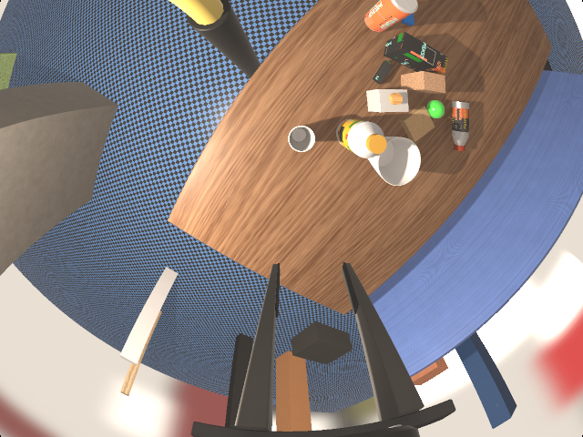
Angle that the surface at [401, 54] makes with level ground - 90°
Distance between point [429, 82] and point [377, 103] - 4 inches
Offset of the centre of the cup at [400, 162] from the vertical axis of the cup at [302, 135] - 7 inches
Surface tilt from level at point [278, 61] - 0°
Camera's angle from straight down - 27°
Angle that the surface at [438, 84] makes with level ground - 0°
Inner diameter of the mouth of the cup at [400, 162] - 4 inches
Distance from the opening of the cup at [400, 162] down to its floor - 4 inches
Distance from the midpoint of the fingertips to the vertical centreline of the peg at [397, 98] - 9 inches
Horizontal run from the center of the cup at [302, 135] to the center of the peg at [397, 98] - 8 inches
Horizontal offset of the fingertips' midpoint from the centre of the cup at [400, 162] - 8 inches
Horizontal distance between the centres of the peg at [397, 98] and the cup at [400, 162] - 5 inches
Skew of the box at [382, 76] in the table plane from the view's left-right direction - 60°
